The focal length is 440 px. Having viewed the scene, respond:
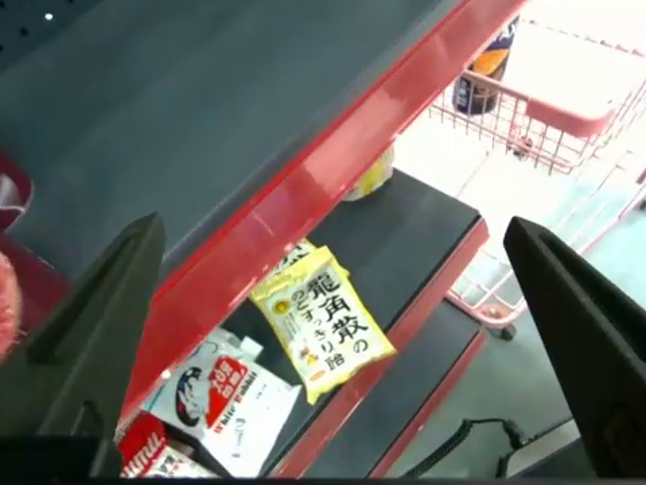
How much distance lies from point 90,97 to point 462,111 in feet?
1.721

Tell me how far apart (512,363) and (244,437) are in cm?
76.1

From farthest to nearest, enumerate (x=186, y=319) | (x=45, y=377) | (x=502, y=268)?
(x=502, y=268), (x=186, y=319), (x=45, y=377)

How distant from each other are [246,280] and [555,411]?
40.13 inches

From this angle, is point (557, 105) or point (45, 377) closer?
point (45, 377)

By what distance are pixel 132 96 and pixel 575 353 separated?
31.1 cm

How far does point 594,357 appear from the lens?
3.63 inches

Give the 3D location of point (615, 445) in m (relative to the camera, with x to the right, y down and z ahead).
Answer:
(0.056, 0.039, 0.086)

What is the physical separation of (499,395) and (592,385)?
1070 mm

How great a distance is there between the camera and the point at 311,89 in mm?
267

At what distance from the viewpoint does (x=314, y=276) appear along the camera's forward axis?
0.658m

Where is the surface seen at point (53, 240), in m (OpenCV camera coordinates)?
(-0.155, -0.001, 0.248)

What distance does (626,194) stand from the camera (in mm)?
1184

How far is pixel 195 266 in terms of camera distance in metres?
0.226

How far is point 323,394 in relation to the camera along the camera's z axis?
0.586m

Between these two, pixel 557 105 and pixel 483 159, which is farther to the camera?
pixel 483 159

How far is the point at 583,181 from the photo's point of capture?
123.8 cm

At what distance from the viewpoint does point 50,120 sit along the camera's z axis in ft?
1.039

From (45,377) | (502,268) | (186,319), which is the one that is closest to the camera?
(45,377)

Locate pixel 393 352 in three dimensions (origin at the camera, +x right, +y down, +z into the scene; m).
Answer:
(0.093, 0.146, 0.591)

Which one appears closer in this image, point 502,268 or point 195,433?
point 195,433

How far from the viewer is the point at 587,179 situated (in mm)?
1237

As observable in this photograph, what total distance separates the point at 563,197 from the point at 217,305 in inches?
47.81
